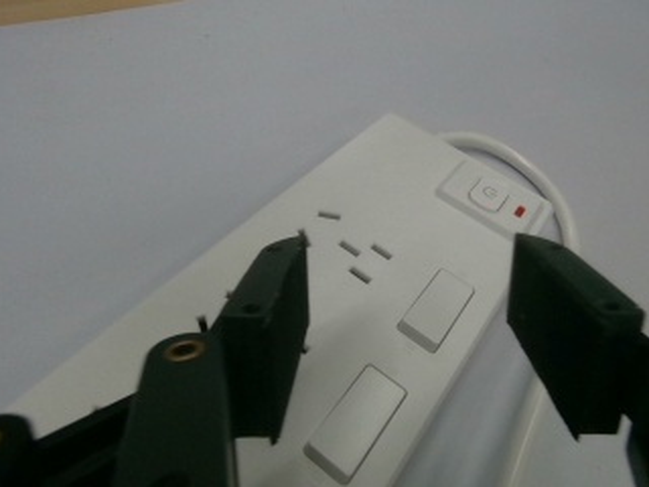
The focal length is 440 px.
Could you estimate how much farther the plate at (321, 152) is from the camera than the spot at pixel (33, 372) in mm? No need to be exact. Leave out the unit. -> no plate visible
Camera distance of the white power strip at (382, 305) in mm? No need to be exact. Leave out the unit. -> 137
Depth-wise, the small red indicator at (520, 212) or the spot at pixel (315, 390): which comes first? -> spot at pixel (315, 390)
